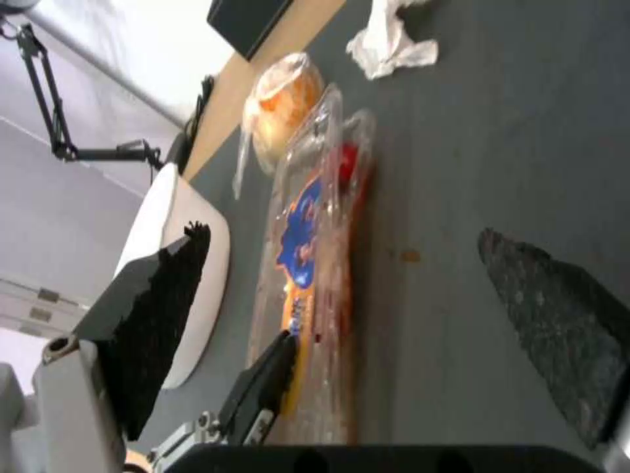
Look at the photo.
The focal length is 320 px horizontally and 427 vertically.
Compared with point (x=205, y=295), point (x=16, y=163) is farther from the lens by 64 centimeters.
The camera depth at point (x=140, y=20) is 76 centimeters.
The distance from the camera to point (x=434, y=273) comes out to 19 centimeters.
The Euclidean distance from point (x=140, y=20) to point (x=606, y=270) measures 92 centimeters.
